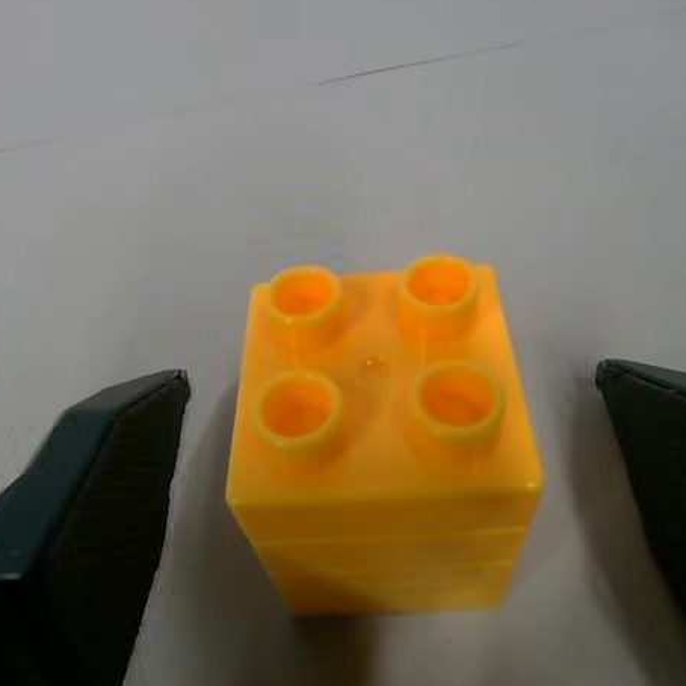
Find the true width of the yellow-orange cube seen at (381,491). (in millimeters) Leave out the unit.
34

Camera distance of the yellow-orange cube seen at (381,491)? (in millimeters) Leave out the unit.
64

